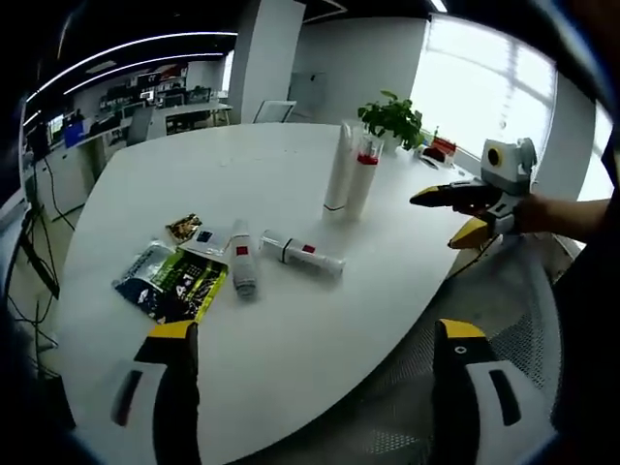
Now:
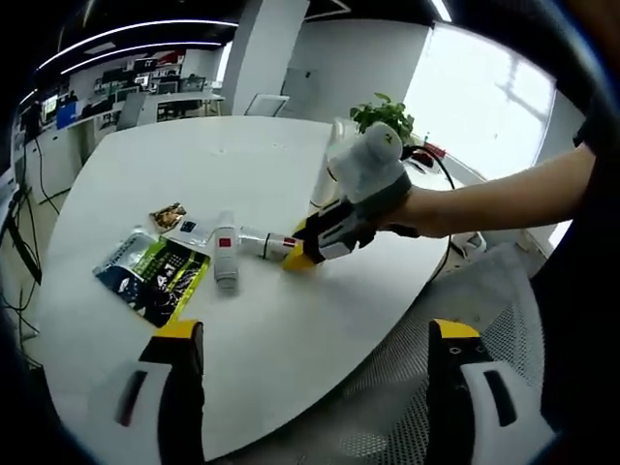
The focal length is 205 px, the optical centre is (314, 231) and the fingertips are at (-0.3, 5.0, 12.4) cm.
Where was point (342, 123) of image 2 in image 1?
[350, 125]
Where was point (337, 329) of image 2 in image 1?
[358, 331]
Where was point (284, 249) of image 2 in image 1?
[302, 255]
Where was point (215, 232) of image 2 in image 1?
[232, 241]
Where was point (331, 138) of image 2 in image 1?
[340, 140]
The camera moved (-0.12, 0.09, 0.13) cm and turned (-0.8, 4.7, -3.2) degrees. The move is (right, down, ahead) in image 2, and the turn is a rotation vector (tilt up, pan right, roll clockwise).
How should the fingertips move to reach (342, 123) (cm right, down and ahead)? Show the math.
In image 1: (350, 125)
Lens distortion: too large to triangulate
Depth by eye: about 27.3 cm
Right of the camera: about 4.1 cm
Down from the camera: about -16.1 cm
Offset = (right, down, depth) - fingertips = (4.1, -16.1, 27.3) - (-0.3, 5.0, 12.4) = (4.4, -21.1, 14.9) cm
Would closing now pinch that exact spot? no
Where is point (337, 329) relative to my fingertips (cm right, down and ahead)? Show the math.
In image 1: (358, 331)
Lens distortion: small
With the camera's turn undone = (358, 331) rotated by (0.8, -4.7, 3.2) degrees = (335, 328)
Disparity in x = 335 - 337 = -2 px, too small to triangulate
Depth by eye: about 22.5 cm
Right of the camera: about 2.7 cm
Down from the camera: about 11.7 cm
Offset = (right, down, depth) - fingertips = (2.7, 11.7, 22.5) - (-0.3, 5.0, 12.4) = (3.0, 6.7, 10.1) cm
Would closing now pinch that exact spot? no
